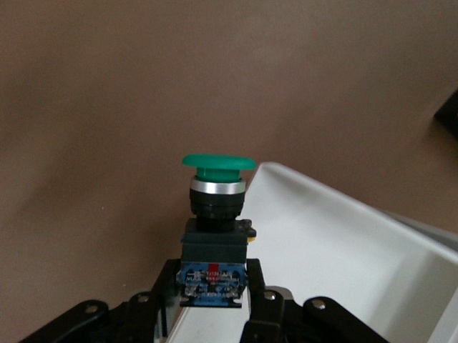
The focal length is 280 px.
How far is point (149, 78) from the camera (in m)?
0.30
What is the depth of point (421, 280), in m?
0.26
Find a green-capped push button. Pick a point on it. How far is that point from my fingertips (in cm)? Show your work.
Where the fingertips would meet: at (212, 273), depth ≈ 16.4 cm
Green-capped push button: at (215, 168), depth ≈ 12.8 cm
Ahead = object depth − fingertip depth = 12.8 − 16.4 = -3.6 cm
Right of the fingertips ≈ 0.4 cm
Down from the fingertips ≈ -6.2 cm
Distance = √(ahead² + right² + down²) = √((-3.6)² + 0.4² + (-6.2)²) = 7.2 cm
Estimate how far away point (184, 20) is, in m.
0.30
